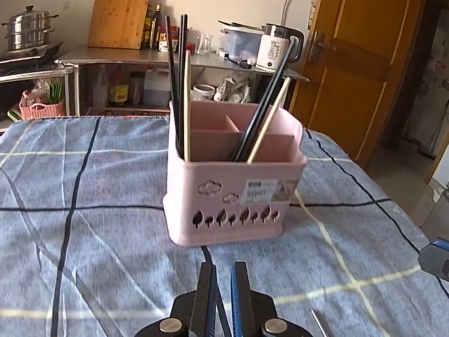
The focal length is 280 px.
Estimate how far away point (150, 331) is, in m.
0.076
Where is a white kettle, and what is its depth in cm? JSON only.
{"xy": [276, 37], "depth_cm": 114.7}
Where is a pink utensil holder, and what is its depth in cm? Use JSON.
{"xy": [215, 200], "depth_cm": 29.8}
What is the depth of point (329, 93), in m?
1.496
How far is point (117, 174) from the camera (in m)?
0.397
